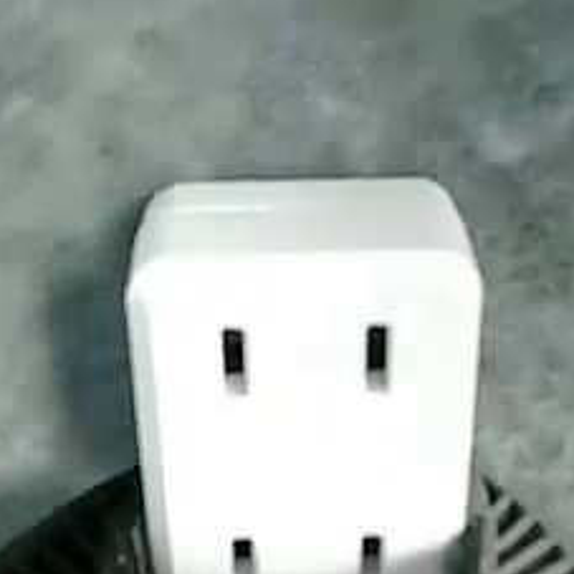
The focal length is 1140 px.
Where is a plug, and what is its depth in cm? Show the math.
Location: (302, 312)
Endpoints: (140, 444), (471, 437)
Apparent span = √((471 - 140)² + (444 - 437)²) = 331 px
Actual span ≈ 3.1 cm
Distance from the camera = focal length × actual span / apparent span = 1140 × 3.1 / 331 = 10.7 cm
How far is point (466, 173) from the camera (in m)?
0.110
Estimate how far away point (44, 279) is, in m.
0.114
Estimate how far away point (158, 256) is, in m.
0.099
